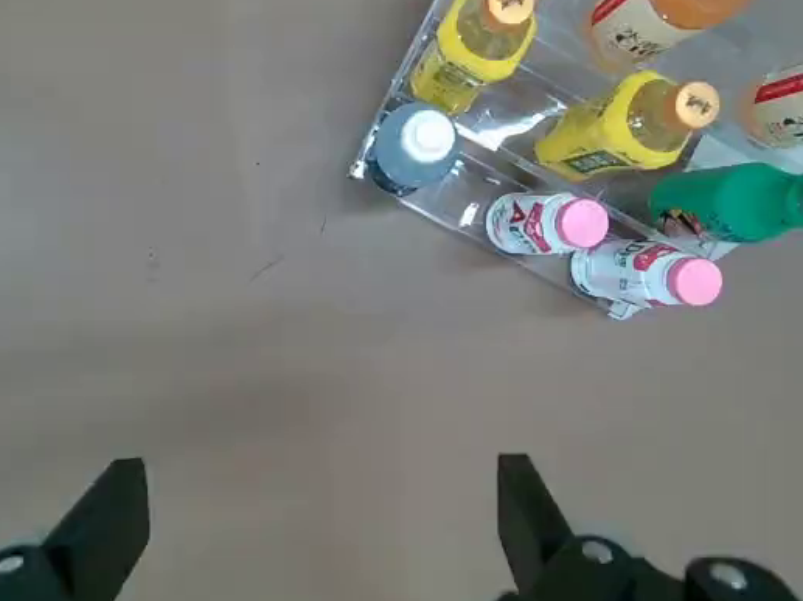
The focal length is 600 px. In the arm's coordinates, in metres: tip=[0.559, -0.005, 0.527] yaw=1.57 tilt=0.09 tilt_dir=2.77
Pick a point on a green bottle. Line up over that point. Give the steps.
Green bottle: pixel (743, 201)
Where the gripper would land: (340, 284)
Gap right in the image ≈ 0.316 m
Gap up in the image ≈ 0.078 m
Image right, in the arm's axes = (cos(yaw), sin(yaw)) = (cos(1.57), sin(1.57)) = (0.001, 1.000)
Image up, in the arm's axes = (-sin(yaw), cos(yaw)) = (-1.000, 0.001)
Move = gap right · image right + gap up · image up = 0.316 · (0.001, 1.000) + 0.078 · (-1.000, 0.001) = (-0.078, 0.316) m
Target = tip + move = (0.559, -0.005) + (-0.078, 0.316) = (0.481, 0.311) m
Distance to move = √((-0.078)² + 0.316²) = 0.325 m
Lined up before moving (within 0.02 m)? 0.325 ≥ 0.02, so no
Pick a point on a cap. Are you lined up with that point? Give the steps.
Cap: pixel (695, 278)
Where the gripper would land: (340, 284)
Gap right in the image ≈ 0.293 m
Gap up in the image ≈ 0.016 m
Image right, in the arm's axes = (cos(yaw), sin(yaw)) = (cos(1.57), sin(1.57)) = (0.001, 1.000)
Image up, in the arm's axes = (-sin(yaw), cos(yaw)) = (-1.000, 0.001)
Move = gap right · image right + gap up · image up = 0.293 · (0.001, 1.000) + 0.016 · (-1.000, 0.001) = (-0.016, 0.293) m
Target = tip + move = (0.559, -0.005) + (-0.016, 0.293) = (0.543, 0.288) m
Distance to move = √((-0.016)² + 0.293²) = 0.293 m
Lined up (within 0.02 m)? 0.293 ≥ 0.02, so no
